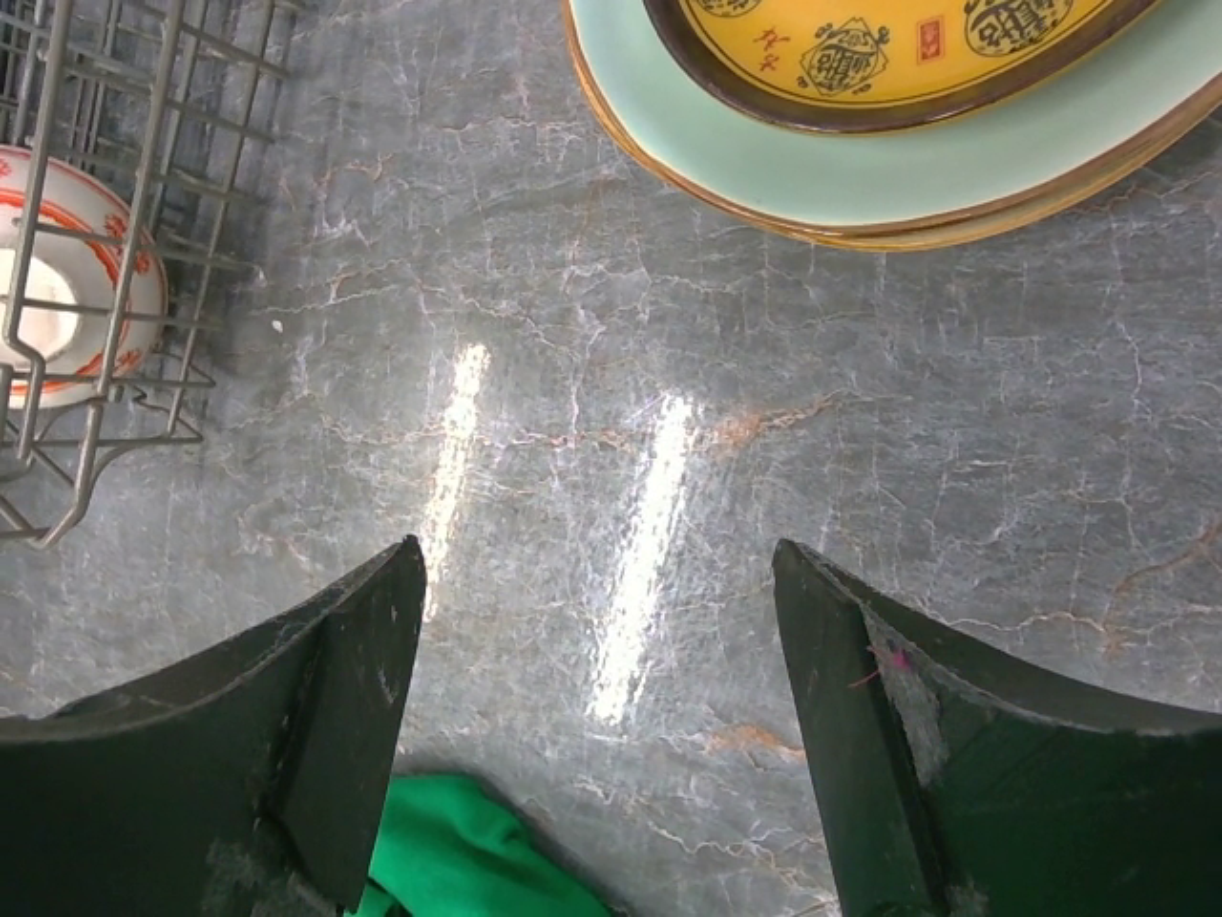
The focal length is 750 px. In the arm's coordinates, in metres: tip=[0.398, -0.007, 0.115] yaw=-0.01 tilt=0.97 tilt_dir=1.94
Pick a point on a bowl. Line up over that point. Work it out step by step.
Bowl: pixel (73, 268)
Going straight down, the gripper lands at: (753, 526)
Gap right in the picture ≈ -0.265 m
Gap up in the picture ≈ 0.103 m
Picture right, in the arm's axes = (cos(yaw), sin(yaw)) = (cos(-0.01), sin(-0.01)) = (1.000, -0.010)
Picture up, in the arm's axes = (-sin(yaw), cos(yaw)) = (0.010, 1.000)
Move = gap right × picture right + gap up × picture up = -0.265 × (1.000, -0.010) + 0.103 × (0.010, 1.000) = (-0.264, 0.106) m
Target = tip + move = (0.398, -0.007) + (-0.264, 0.106) = (0.134, 0.099) m
Distance to move = √((-0.264)² + 0.106²) = 0.284 m
Lined up already (within 0.02 m)? 0.284 ≥ 0.02, so no
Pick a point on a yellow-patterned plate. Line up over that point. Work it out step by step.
Yellow-patterned plate: pixel (812, 65)
Going straight down, the gripper lands at: (753, 526)
Gap right in the picture ≈ 0.028 m
Gap up in the picture ≈ 0.126 m
Picture right, in the arm's axes = (cos(yaw), sin(yaw)) = (cos(-0.01), sin(-0.01)) = (1.000, -0.010)
Picture up, in the arm's axes = (-sin(yaw), cos(yaw)) = (0.010, 1.000)
Move = gap right × picture right + gap up × picture up = 0.028 × (1.000, -0.010) + 0.126 × (0.010, 1.000) = (0.029, 0.126) m
Target = tip + move = (0.398, -0.007) + (0.029, 0.126) = (0.427, 0.119) m
Distance to move = √(0.029² + 0.126²) = 0.129 m
Lined up already (within 0.02 m)? 0.129 ≥ 0.02, so no
